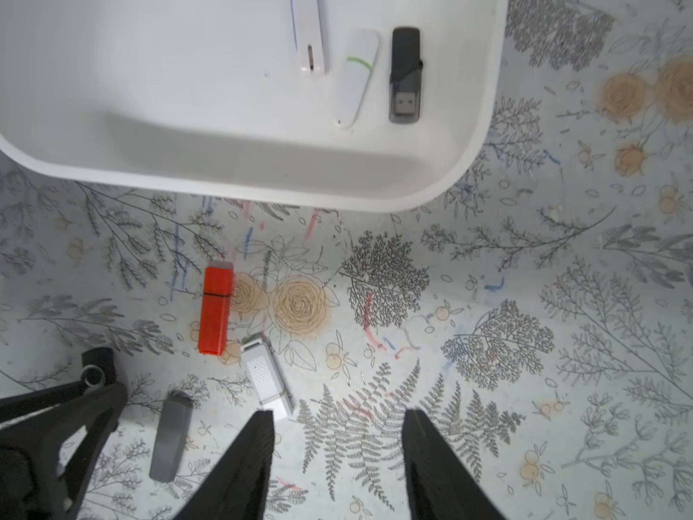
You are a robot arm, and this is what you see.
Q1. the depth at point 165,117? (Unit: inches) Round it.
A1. The camera is 8 in from point 165,117.

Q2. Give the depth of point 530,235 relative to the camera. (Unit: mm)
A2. 202 mm, roughly.

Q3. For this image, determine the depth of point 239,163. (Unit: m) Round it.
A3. That's 0.19 m.

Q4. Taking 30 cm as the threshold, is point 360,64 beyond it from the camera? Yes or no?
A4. no

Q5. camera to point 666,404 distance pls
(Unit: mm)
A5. It's 209 mm away.

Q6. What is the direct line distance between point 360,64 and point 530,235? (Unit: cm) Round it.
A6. 15 cm or so.

